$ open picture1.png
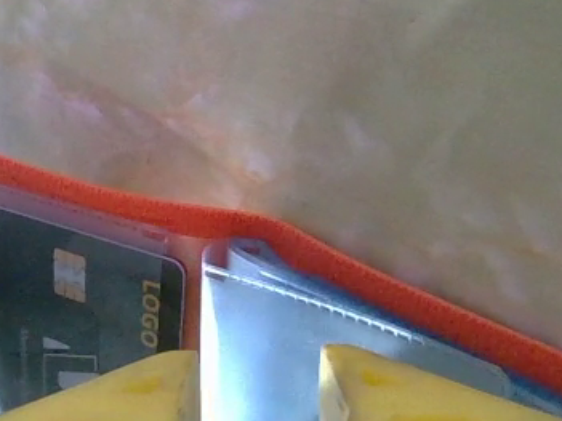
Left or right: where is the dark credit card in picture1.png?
left

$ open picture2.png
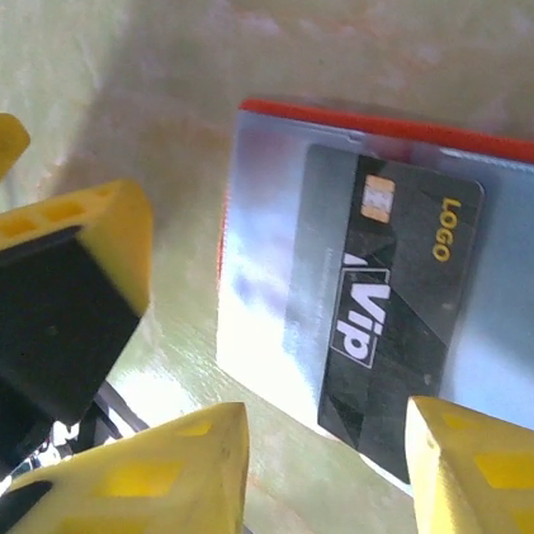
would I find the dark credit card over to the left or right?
right

